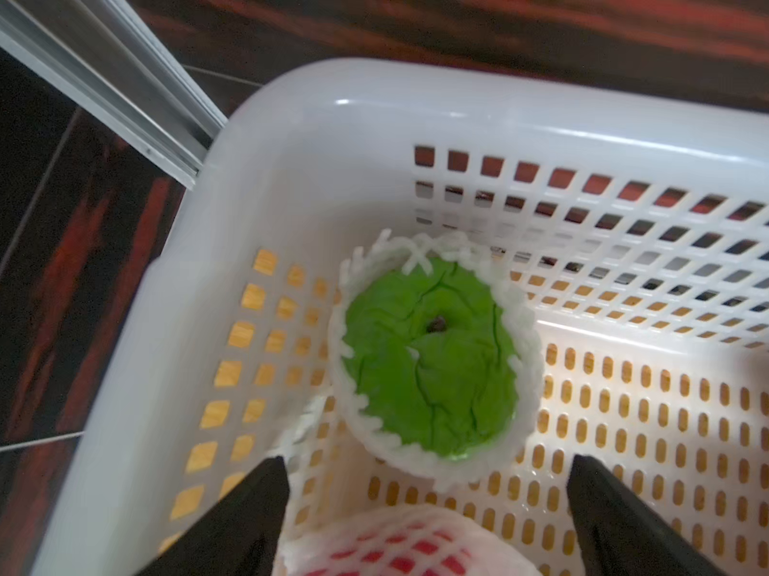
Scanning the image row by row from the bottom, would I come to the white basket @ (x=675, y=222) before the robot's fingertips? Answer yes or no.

No.

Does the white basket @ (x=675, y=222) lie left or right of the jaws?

Right, no doubt.

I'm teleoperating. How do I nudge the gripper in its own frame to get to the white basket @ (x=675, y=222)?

Go 7.8 cm right, 6.1 cm up and 3.6 cm forward.

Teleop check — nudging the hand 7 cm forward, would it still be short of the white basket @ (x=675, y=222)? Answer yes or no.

no

